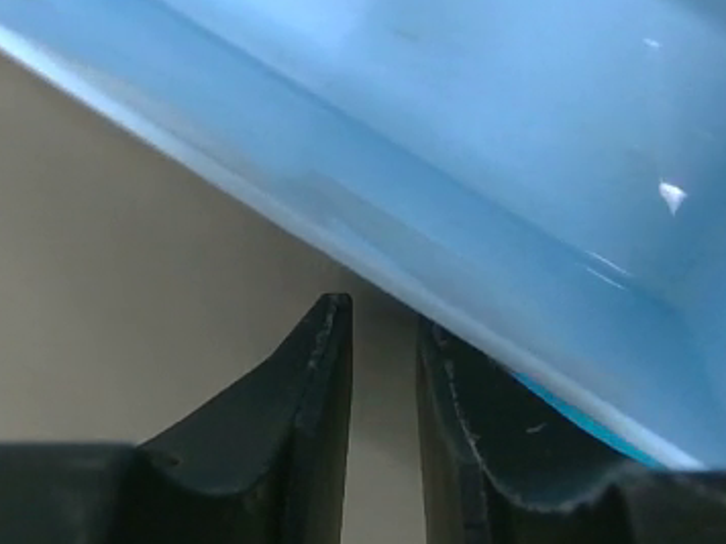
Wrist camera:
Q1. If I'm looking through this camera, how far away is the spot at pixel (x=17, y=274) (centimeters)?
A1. Around 17.2 cm.

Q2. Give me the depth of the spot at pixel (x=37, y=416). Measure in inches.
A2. Around 6.9 in.

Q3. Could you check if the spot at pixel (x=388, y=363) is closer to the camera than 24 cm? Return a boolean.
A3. True

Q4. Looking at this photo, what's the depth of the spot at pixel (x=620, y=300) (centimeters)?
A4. Around 13.4 cm.

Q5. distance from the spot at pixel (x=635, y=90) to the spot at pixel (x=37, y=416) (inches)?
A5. Around 5.5 in.

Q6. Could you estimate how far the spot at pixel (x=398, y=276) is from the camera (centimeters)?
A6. Around 8.2 cm.

